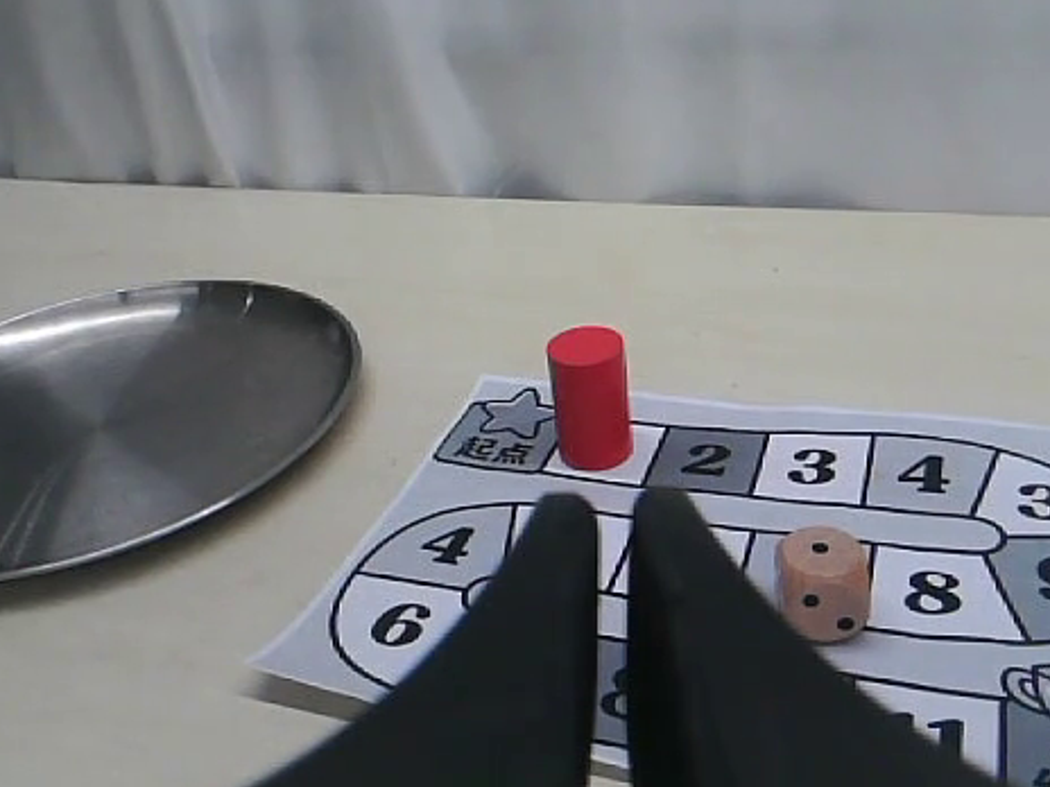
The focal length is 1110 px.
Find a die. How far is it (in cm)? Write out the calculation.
Pixel: (827, 582)
Opposite edges: (775, 585), (870, 585)
Size in pixels = 870 - 775 = 95 px
Actual size ≈ 3.3 cm
Depth = focal length × actual size / size in pixels = 1110 × 3.3 / 95 = 38.6 cm
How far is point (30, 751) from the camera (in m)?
0.381
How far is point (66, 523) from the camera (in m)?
0.493
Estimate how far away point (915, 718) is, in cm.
35.6
